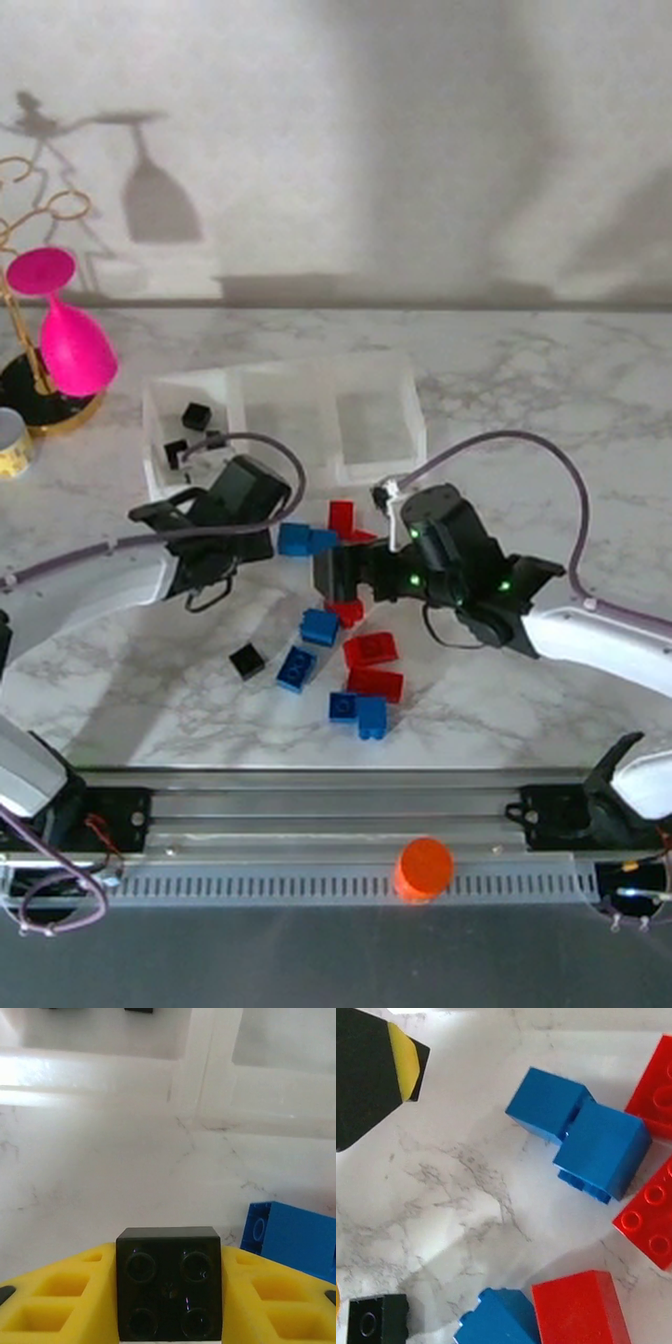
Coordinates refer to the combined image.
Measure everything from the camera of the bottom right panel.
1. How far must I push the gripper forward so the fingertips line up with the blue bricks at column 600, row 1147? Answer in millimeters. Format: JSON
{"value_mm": 92}
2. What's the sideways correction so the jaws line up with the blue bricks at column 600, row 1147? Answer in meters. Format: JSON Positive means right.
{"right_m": 0.040}
